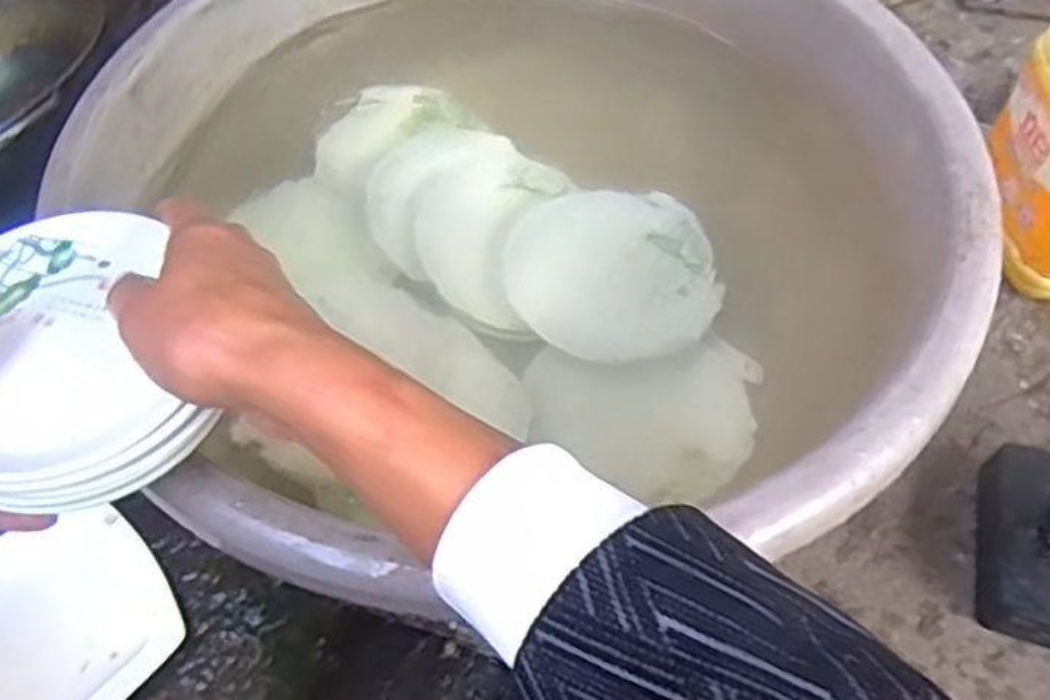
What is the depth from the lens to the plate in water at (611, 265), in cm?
65.0
